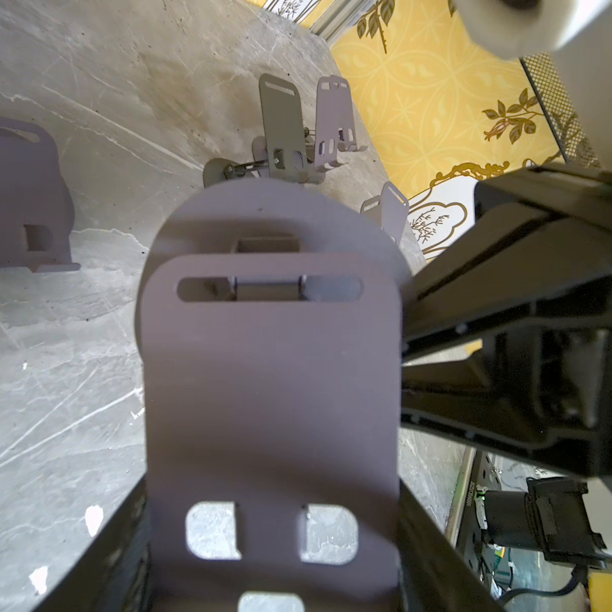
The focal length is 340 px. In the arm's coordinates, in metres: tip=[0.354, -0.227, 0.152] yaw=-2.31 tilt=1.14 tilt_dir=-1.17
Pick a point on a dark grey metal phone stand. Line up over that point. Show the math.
Dark grey metal phone stand: pixel (295, 154)
Going straight down, the gripper lands at: (262, 490)
Gap right in the picture ≈ 0.091 m
Gap up in the picture ≈ 0.249 m
Picture right, in the arm's axes = (cos(yaw), sin(yaw)) = (cos(-2.31), sin(-2.31)) = (-0.674, -0.739)
Picture up, in the arm's axes = (-sin(yaw), cos(yaw)) = (0.739, -0.674)
Move = gap right × picture right + gap up × picture up = 0.091 × (-0.674, -0.739) + 0.249 × (0.739, -0.674) = (0.123, -0.235) m
Goal = tip + move = (0.354, -0.227) + (0.123, -0.235) = (0.477, -0.462) m
Distance to move = √(0.123² + (-0.235)²) = 0.265 m
Lined up before the move (within 0.02 m)? 0.265 ≥ 0.02, so no
